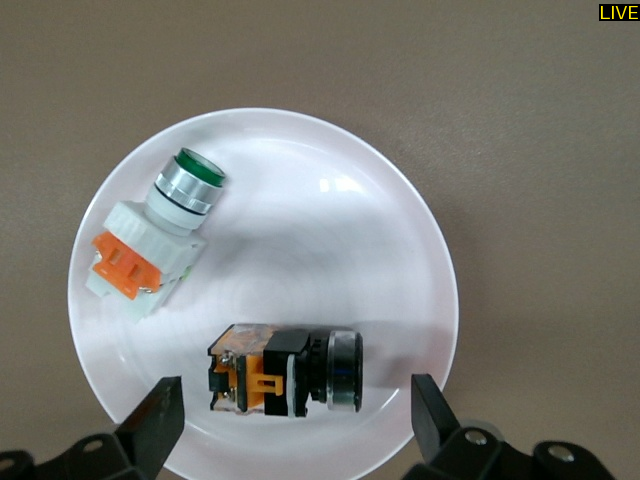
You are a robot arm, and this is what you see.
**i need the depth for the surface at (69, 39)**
192 mm.

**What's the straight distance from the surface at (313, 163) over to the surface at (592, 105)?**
126 mm.

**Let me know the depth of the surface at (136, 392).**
199 mm.

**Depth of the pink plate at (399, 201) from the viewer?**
172 mm.

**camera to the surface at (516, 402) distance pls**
187 mm.

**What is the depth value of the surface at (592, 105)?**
169 mm.

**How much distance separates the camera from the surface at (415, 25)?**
174 mm.

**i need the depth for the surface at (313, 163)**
180 mm.

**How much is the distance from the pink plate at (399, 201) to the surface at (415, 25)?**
80 mm.

